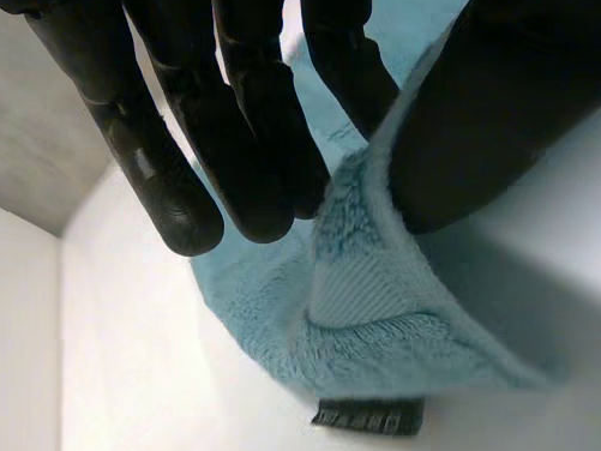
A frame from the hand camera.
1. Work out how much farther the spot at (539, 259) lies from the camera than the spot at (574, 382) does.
around 2.9 cm
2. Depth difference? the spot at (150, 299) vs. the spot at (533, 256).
around 20.8 cm
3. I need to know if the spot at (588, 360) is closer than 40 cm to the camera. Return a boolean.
true
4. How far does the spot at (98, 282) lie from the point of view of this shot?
around 50.0 cm
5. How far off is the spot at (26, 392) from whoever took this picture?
around 41.7 cm
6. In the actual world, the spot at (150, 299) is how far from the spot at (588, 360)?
around 33.2 cm
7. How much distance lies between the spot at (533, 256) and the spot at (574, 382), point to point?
around 5.3 cm
